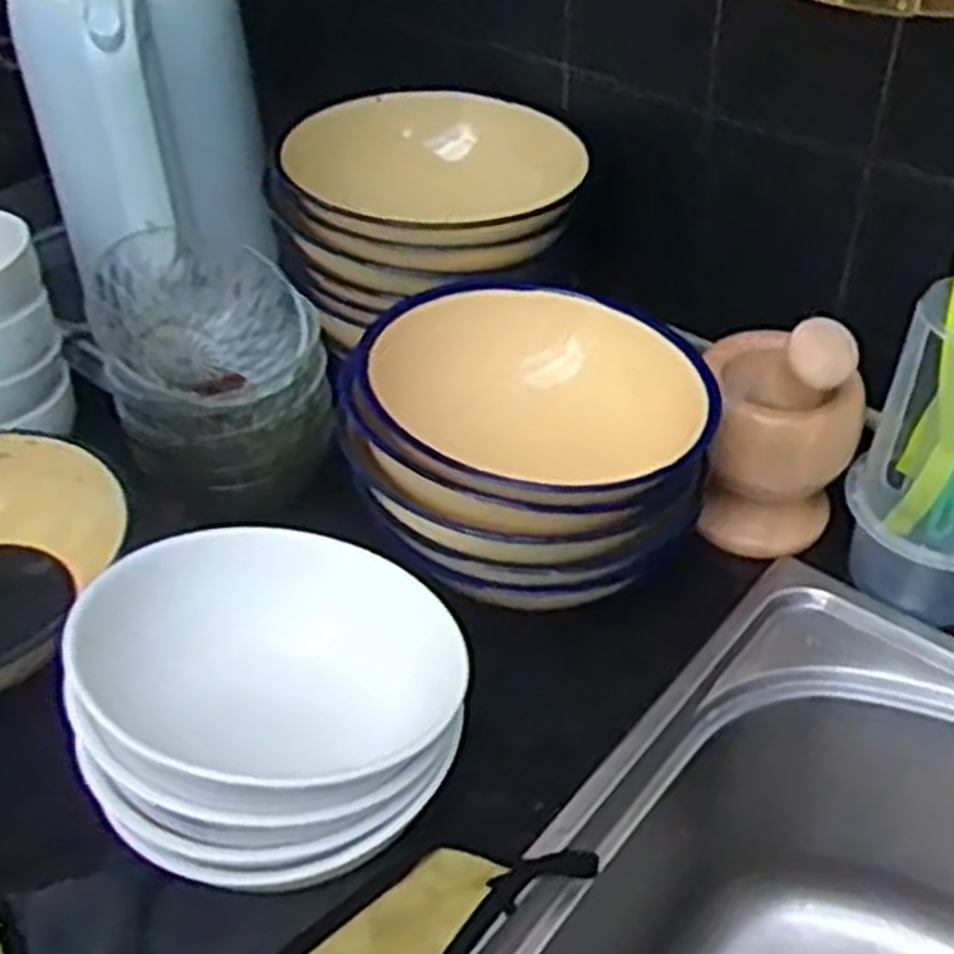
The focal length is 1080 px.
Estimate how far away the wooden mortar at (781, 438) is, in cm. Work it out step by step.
Edges: (778, 329), (778, 558)
True size ≈ 13.9 cm
Apparent size = 558 − 329 = 229 px
Distance = focal length × true size ÷ apparent size = 1080 × 13.9 ÷ 229 = 65.6 cm
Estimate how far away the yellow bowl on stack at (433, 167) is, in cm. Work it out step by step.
Edges: (277, 159), (589, 159)
True size ≈ 19.6 cm
Apparent size = 589 − 277 = 312 px
Distance = focal length × true size ÷ apparent size = 1080 × 19.6 ÷ 312 = 67.8 cm
